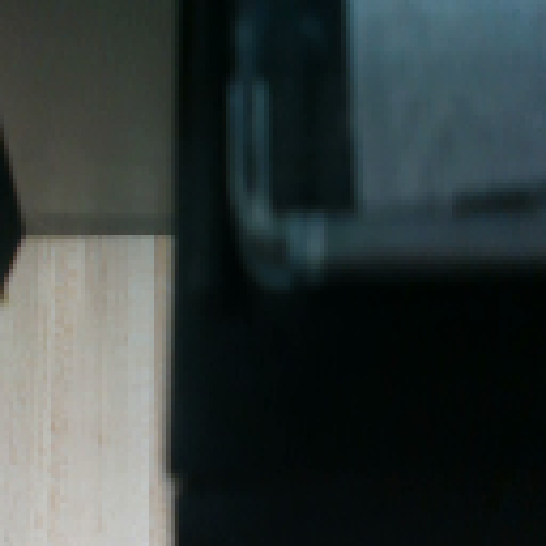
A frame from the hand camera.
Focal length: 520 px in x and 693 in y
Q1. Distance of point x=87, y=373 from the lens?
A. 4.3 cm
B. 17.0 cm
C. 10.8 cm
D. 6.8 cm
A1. B

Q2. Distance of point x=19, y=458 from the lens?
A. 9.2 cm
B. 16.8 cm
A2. B

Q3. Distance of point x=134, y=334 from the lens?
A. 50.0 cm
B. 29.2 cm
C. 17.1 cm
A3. C

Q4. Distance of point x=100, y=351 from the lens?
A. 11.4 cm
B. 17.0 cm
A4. B

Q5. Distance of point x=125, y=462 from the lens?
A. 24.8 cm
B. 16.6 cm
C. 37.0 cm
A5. B

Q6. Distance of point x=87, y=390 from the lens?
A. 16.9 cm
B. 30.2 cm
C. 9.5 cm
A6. A

